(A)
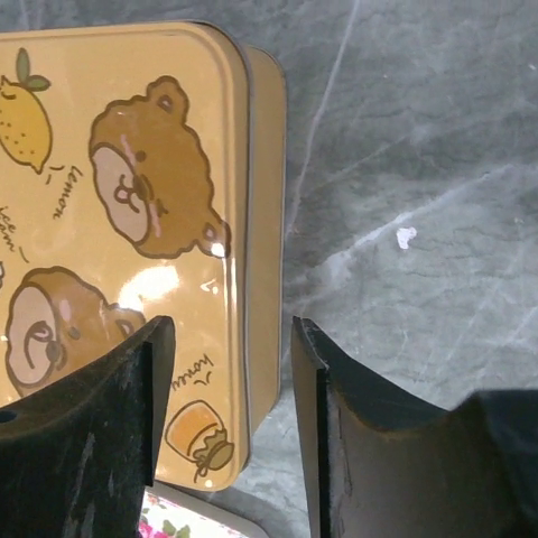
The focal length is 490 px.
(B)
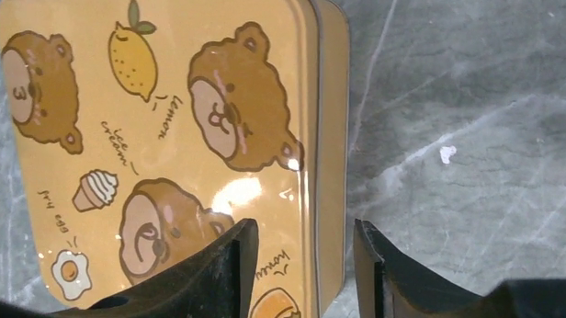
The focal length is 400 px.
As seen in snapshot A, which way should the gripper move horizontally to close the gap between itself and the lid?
left
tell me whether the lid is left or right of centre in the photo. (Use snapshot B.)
left
